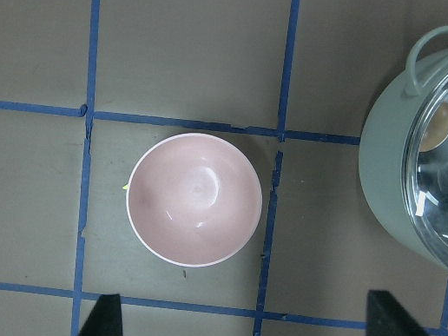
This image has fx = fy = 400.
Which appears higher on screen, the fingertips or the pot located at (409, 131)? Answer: the pot located at (409, 131)
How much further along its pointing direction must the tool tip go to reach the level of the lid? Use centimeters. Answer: 30.0 cm
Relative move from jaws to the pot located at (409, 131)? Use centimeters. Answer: 17.3 cm to the right / 6.0 cm up / 22.0 cm forward
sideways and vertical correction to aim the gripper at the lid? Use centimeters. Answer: 25.5 cm to the right / 1.7 cm up
